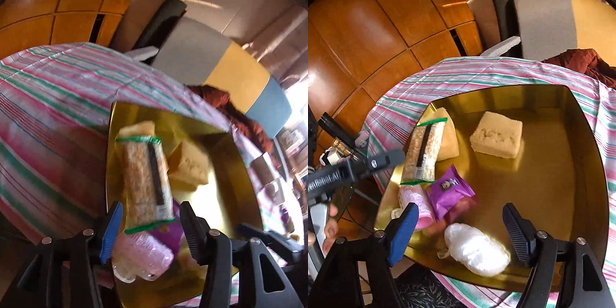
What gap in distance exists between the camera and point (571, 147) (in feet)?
0.570

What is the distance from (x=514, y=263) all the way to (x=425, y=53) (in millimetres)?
1102

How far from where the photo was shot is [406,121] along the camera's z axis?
0.401m

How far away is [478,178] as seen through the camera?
208 millimetres

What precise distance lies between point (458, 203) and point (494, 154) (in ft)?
0.287

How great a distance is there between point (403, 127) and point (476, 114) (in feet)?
0.708

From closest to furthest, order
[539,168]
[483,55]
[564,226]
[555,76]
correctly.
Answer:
[564,226] → [539,168] → [555,76] → [483,55]

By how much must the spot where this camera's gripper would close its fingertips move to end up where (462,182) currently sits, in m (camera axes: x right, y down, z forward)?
(0.001, -0.012, 0.056)

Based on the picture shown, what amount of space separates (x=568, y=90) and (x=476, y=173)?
0.207 metres

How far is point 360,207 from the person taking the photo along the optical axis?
836mm

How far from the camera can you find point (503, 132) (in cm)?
20.0

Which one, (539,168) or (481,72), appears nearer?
(539,168)

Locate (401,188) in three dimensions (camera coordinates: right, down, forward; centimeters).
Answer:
(-9.3, 5.1, 20.3)

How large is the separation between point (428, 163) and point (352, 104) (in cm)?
73.9

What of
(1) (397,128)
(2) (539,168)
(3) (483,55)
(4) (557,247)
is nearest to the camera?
(4) (557,247)

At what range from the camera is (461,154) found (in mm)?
245

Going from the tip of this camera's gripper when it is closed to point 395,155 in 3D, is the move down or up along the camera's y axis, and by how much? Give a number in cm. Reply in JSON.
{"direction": "up", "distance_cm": 4.7}

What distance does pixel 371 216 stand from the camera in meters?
0.917

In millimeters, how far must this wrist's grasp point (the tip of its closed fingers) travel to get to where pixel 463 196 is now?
61

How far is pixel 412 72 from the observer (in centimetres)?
80.2

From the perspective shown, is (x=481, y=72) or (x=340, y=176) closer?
(x=340, y=176)

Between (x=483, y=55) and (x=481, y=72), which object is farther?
(x=483, y=55)

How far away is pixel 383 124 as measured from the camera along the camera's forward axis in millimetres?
468

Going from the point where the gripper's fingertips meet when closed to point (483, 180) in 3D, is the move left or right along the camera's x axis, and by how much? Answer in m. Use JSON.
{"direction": "right", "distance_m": 0.032}

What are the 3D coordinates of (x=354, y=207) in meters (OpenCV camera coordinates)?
(-0.789, 0.376, 0.793)

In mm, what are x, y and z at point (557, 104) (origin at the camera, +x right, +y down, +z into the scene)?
(173, -93, 213)

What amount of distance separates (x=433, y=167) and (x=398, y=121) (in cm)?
31.2
